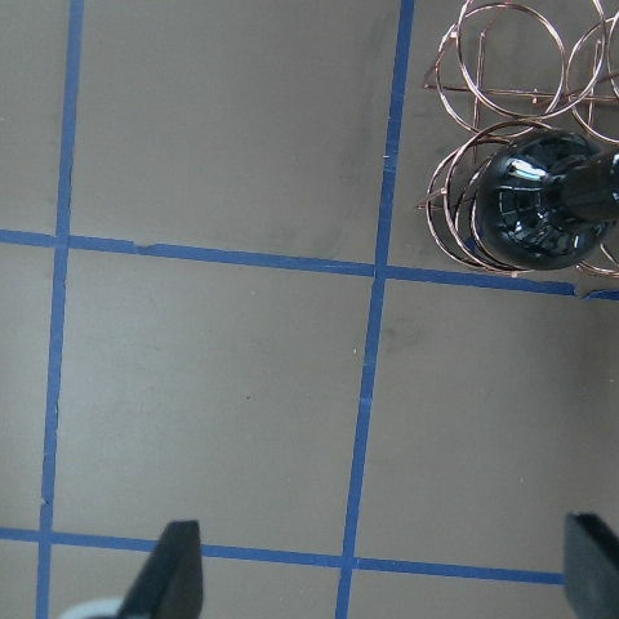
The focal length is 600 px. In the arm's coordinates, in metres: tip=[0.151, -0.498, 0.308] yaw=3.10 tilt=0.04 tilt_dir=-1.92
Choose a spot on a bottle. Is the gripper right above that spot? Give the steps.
Bottle: pixel (553, 194)
Going straight down, the gripper lands at: (346, 363)
Gap right in the picture: about 0.091 m
Gap up in the picture: about 0.105 m
Picture right, in the arm's axes = (cos(yaw), sin(yaw)) = (cos(3.10), sin(3.10)) = (-0.999, 0.042)
Picture up, in the arm's axes = (-sin(yaw), cos(yaw)) = (-0.042, -0.999)
Move = gap right * picture right + gap up * picture up = 0.091 * (-0.999, 0.042) + 0.105 * (-0.042, -0.999) = (-0.095, -0.101) m
Target = tip + move = (0.151, -0.498) + (-0.095, -0.101) = (0.056, -0.599) m
Length of the move = sqrt((-0.095)^2 + (-0.101)^2) = 0.139 m
Lined up (within 0.02 m)? 0.139 >= 0.02, so no
